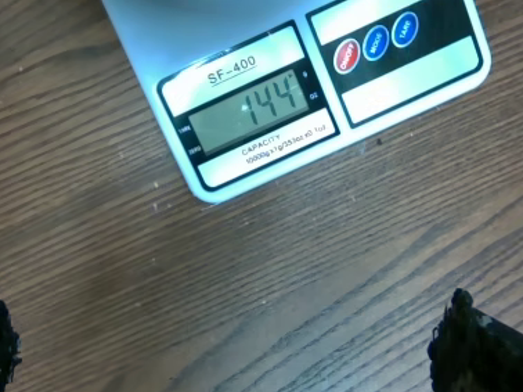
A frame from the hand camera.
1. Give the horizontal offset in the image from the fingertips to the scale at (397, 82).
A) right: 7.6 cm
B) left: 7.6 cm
A
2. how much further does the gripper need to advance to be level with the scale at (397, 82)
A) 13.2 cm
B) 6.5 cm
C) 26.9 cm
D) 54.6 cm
A
